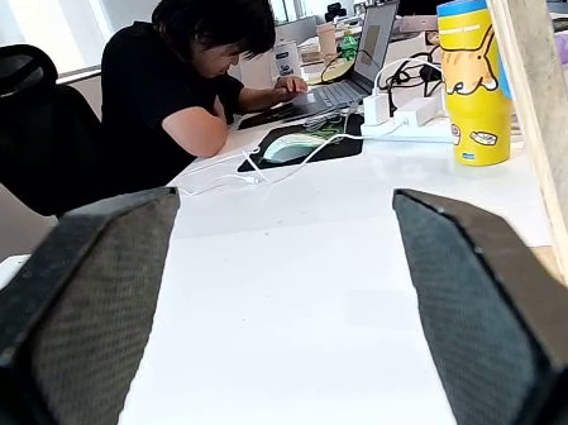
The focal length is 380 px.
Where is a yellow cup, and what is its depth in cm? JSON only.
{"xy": [480, 106], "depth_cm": 48.3}
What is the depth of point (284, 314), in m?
0.337
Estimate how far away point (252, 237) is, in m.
0.481
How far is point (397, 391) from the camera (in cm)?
24.7
